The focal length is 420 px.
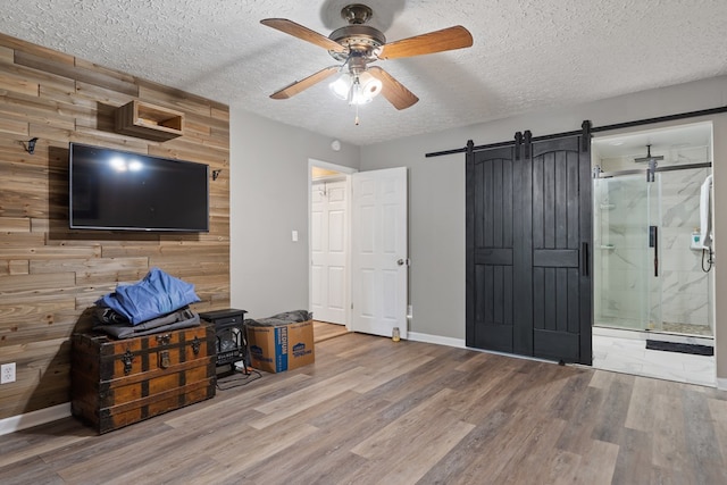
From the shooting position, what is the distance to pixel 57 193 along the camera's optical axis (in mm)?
2797

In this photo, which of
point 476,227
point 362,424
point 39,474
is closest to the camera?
point 39,474

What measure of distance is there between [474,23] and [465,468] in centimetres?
246

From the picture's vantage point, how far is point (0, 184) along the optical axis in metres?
2.57

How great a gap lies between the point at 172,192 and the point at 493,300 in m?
3.23

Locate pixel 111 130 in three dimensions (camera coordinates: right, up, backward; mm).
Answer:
(-1867, 835, -3092)

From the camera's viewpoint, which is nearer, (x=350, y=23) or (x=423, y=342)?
(x=350, y=23)

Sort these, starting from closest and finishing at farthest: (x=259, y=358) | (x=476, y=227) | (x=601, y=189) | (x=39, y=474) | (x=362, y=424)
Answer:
(x=39, y=474)
(x=362, y=424)
(x=259, y=358)
(x=476, y=227)
(x=601, y=189)

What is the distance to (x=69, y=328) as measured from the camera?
2848 mm

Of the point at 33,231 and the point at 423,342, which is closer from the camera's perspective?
the point at 33,231

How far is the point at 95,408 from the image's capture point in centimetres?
254

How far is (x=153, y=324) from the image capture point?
2.82m

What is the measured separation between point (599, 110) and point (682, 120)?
0.63m

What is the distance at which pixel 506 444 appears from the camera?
2381 millimetres

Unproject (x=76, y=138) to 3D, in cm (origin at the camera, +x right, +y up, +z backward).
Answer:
(-200, 73, -290)

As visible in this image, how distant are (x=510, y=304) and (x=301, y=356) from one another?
2155 mm

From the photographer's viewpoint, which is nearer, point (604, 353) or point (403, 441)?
point (403, 441)

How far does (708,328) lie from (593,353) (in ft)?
6.74

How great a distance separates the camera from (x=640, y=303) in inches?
206

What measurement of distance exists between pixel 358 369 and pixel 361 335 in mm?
1440

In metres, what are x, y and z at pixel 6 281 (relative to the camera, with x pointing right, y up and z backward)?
(-2.22, -0.24, -2.59)

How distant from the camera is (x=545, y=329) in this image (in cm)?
405

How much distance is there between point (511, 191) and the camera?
4.25m
